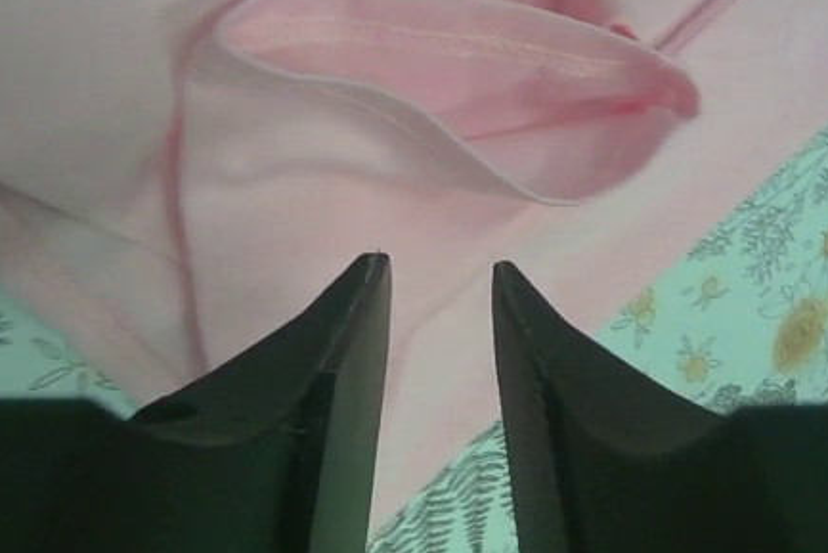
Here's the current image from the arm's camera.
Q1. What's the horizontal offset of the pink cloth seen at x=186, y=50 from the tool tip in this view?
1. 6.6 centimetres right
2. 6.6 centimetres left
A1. 2. 6.6 centimetres left

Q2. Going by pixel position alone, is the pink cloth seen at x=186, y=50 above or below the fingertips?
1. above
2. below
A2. 1. above

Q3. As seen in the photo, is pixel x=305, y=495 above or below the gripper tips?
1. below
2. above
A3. 1. below

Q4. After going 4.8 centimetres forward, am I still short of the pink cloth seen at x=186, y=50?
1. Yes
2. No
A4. 1. Yes

